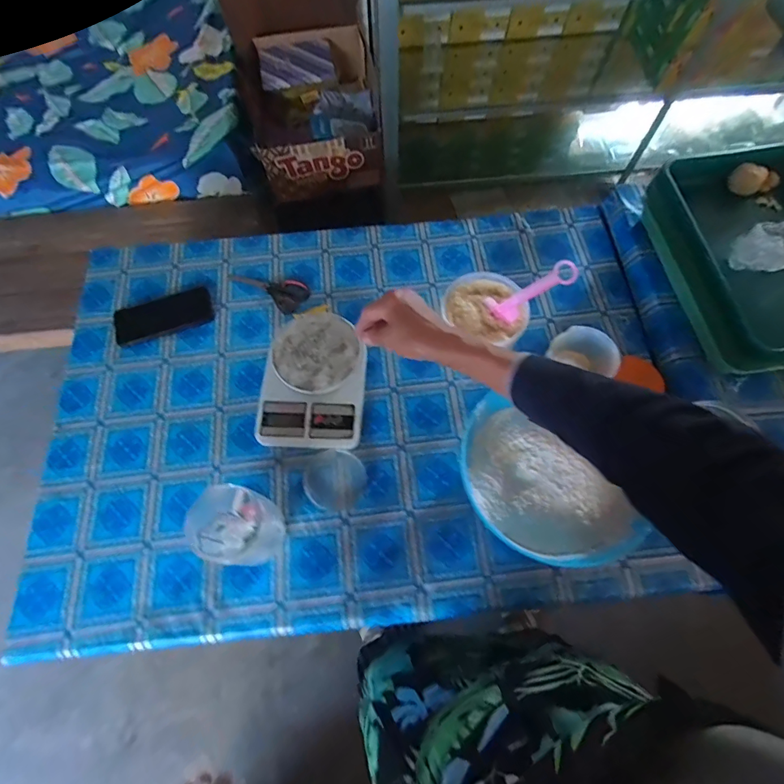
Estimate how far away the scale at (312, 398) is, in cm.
67.8
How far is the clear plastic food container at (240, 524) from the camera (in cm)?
55.6
